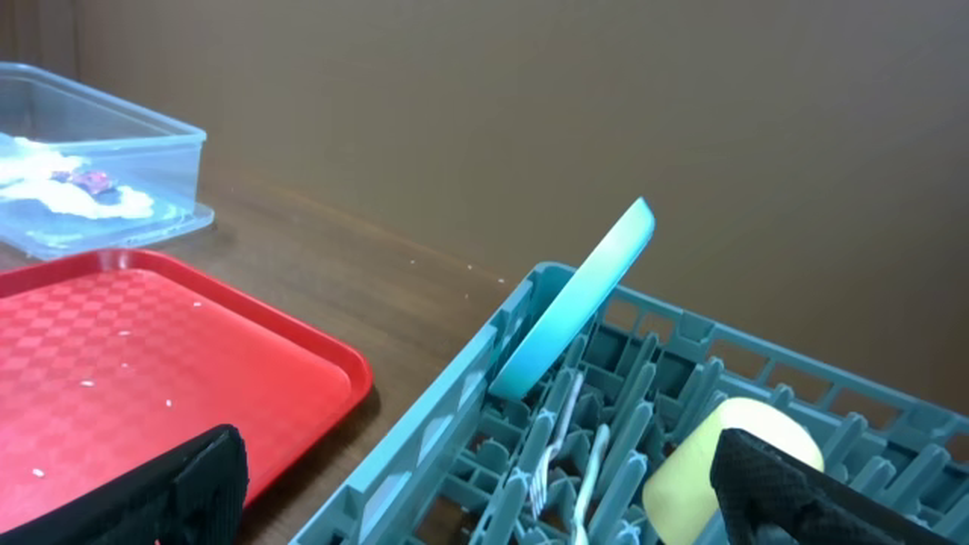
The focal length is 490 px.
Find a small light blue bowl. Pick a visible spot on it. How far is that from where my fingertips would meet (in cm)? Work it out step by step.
Where the fingertips would meet: pixel (478, 452), depth ≈ 9.5 cm
Small light blue bowl: pixel (610, 259), depth ≈ 30.1 cm
Forward = object depth - fingertip depth = 30.1 - 9.5 = 20.6 cm
Right of the fingertips ≈ 8.1 cm
Down from the fingertips ≈ -4.2 cm
Straight-line distance = sqrt(forward^2 + right^2 + down^2) = sqrt(20.6^2 + 8.1^2 + (-4.2)^2) = 22.5 cm
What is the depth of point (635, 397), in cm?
35.7
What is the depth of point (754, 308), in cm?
55.9
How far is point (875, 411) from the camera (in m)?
0.41
